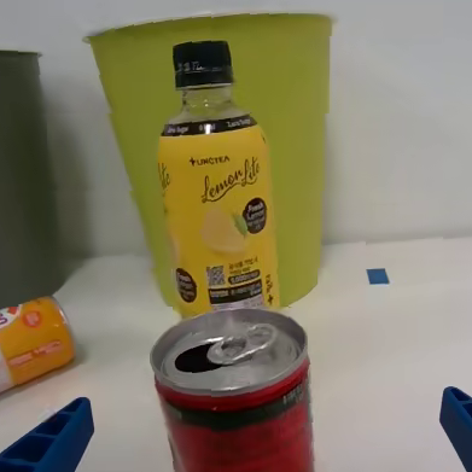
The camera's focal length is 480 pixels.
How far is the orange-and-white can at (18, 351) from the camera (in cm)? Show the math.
True size: about 5.3 cm
Edge pixels: (1, 310), (31, 381)
Size in the image = sqrt((31 - 1)^2 + (381 - 310)^2) = 77 px
Depth = focal length * true size / size in the image = 480 * 5.3 / 77 = 33.0 cm
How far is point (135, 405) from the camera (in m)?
0.302
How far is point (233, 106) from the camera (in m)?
0.255
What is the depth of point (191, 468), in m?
0.150
